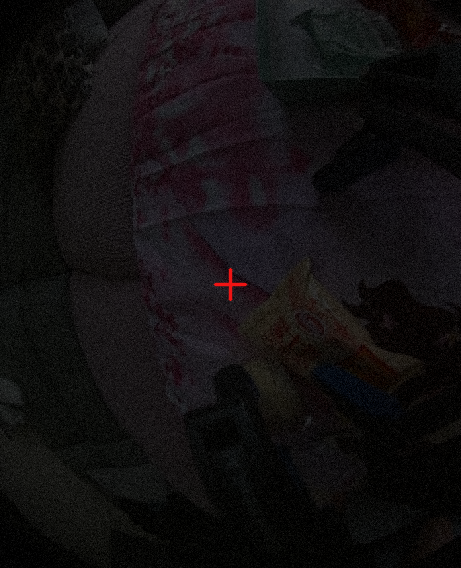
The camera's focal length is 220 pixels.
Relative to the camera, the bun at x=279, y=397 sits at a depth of 4.7in.
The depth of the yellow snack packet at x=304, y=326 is 4.2in.
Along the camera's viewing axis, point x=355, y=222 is 4.2in out.
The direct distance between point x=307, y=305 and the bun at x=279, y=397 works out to 2.4in.
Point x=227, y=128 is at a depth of 4.9in.
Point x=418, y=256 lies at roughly 3.6in from the camera.
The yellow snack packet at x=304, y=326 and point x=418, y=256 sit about 2.9in from each other.
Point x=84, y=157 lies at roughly 9.7in from the camera.
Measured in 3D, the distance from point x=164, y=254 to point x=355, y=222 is 6.1in.
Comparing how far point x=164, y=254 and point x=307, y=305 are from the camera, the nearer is point x=307, y=305.
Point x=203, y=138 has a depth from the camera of 5.4in.
